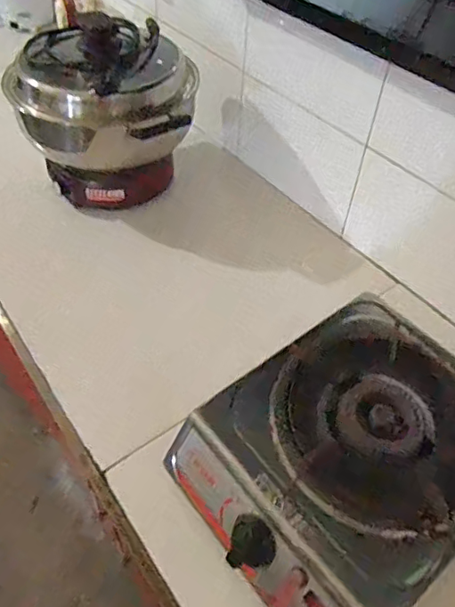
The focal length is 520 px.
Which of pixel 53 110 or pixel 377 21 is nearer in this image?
pixel 377 21

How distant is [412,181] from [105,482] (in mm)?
660

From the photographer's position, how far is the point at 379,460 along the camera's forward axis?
60.0cm

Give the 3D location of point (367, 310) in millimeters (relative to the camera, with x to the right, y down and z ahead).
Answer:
(194, 8, 722)

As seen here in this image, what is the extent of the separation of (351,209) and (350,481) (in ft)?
1.725

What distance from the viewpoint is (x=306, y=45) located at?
2.744 feet

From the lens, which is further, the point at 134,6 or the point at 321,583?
the point at 134,6

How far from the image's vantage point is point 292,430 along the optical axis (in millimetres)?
615

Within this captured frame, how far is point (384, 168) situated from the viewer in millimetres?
866

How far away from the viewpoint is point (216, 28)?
116.7cm

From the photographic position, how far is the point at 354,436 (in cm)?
61.7

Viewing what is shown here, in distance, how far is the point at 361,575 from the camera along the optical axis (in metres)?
0.535

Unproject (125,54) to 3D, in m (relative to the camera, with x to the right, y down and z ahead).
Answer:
(-0.178, -0.437, 0.877)

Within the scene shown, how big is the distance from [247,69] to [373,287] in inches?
19.04

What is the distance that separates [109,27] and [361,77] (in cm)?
45.1

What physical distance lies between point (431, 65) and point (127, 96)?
19.25 inches

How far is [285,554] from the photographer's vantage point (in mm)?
552

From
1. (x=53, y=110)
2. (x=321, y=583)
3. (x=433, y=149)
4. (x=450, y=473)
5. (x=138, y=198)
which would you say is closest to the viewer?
(x=321, y=583)

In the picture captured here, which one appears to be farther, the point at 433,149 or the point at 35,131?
the point at 35,131

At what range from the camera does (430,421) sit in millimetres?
633

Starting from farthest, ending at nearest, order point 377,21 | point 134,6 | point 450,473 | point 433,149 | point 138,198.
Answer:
point 134,6 → point 138,198 → point 433,149 → point 377,21 → point 450,473

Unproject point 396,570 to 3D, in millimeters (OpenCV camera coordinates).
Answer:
(166, 261, 534)

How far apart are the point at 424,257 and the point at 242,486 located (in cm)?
53.2
